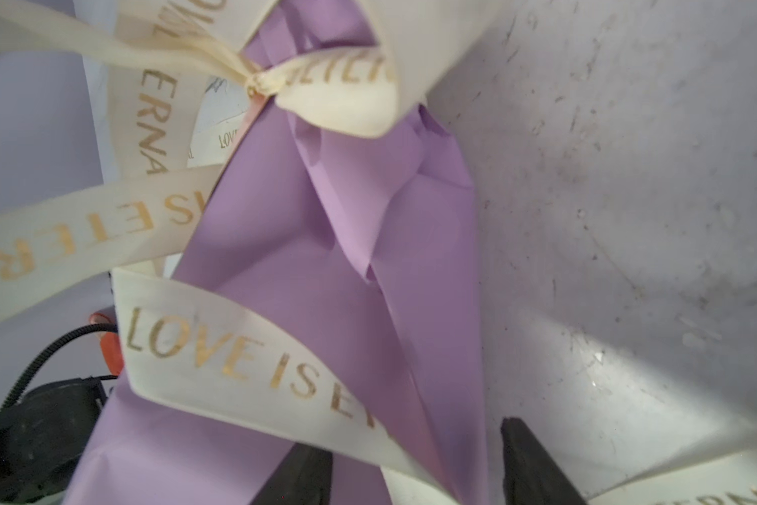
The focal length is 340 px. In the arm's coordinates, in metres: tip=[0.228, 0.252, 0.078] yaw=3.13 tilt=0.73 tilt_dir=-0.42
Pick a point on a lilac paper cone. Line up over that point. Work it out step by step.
Lilac paper cone: pixel (365, 209)
Going straight down, the gripper lands at: (407, 437)
Error right in the image ≈ -0.010 m
Error up in the image ≈ 0.059 m
Image right, in the arm's axes = (cos(yaw), sin(yaw)) = (cos(3.13), sin(3.13)) = (-1.000, 0.012)
Image up, in the arm's axes = (-sin(yaw), cos(yaw)) = (-0.012, -1.000)
Move = error right * image right + error up * image up = -0.010 * (-1.000, 0.012) + 0.059 * (-0.012, -1.000) = (0.009, -0.059) m
New position = tip + move = (0.228, 0.252) + (0.009, -0.059) = (0.237, 0.193) m
Distance to move = sqrt(0.009^2 + (-0.059)^2) = 0.060 m
Lined up to begin with (within 0.02 m)? 0.060 >= 0.02, so no
